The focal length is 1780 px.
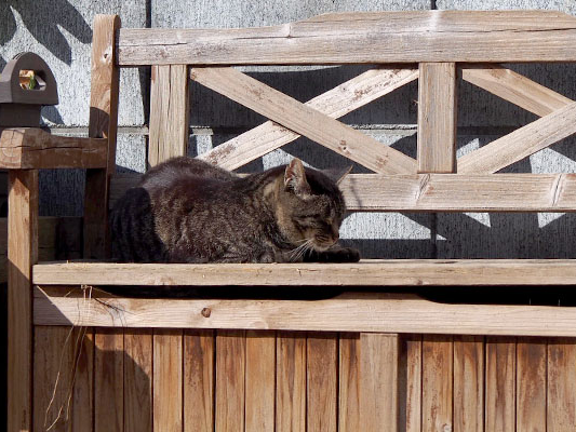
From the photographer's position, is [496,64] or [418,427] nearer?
[418,427]

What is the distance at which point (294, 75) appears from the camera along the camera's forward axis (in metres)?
6.67

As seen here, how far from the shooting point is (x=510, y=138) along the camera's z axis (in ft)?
19.6

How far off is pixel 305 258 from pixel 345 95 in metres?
0.78

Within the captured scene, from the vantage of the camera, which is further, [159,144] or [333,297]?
[159,144]

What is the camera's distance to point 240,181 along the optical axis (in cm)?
567

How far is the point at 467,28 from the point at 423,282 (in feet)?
5.36

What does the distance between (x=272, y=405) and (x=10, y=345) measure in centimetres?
82

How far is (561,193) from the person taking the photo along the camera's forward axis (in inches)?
229

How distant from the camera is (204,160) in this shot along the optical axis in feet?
21.0

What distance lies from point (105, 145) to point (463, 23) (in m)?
1.27

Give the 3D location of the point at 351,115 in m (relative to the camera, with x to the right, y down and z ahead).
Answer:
(0.24, -0.38, 6.64)

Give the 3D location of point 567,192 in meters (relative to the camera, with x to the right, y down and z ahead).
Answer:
(0.91, -0.08, 5.80)

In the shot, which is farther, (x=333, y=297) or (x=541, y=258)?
(x=541, y=258)

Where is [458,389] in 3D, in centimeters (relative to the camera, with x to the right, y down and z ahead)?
(45, 45, 465)

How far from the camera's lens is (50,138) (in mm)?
5178

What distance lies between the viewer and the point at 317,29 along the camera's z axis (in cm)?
617

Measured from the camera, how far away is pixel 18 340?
507cm

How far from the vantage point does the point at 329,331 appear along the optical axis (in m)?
4.74

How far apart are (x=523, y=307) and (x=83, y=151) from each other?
175cm

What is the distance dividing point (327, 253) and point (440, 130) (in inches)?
26.9
